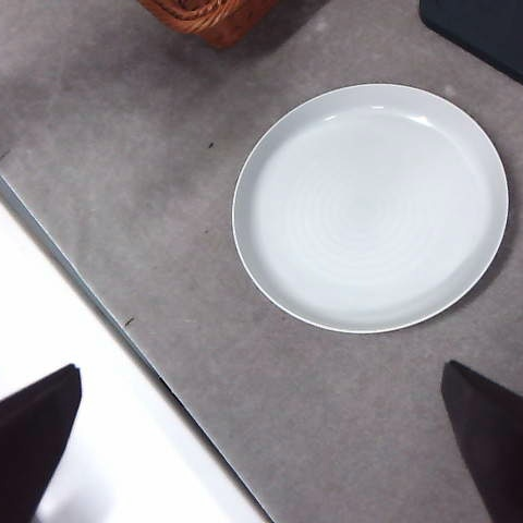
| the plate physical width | 18.4 cm |
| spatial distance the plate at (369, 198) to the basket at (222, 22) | 18.9 cm |
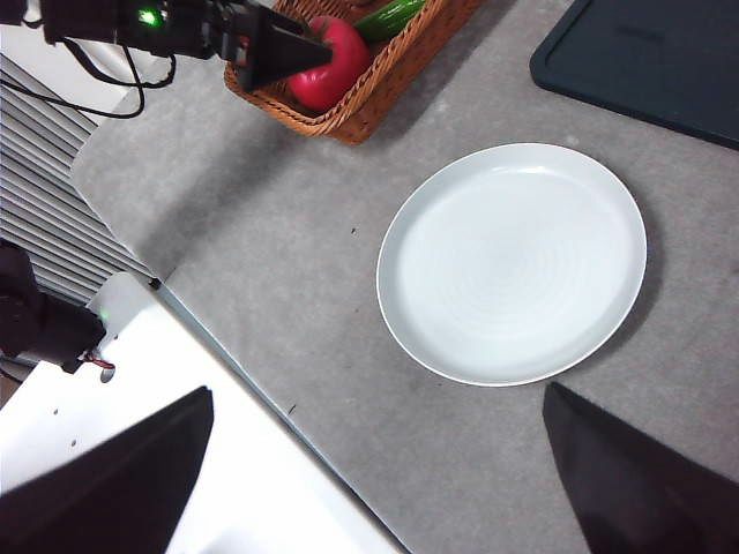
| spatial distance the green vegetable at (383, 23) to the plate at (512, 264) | 27.8 cm |
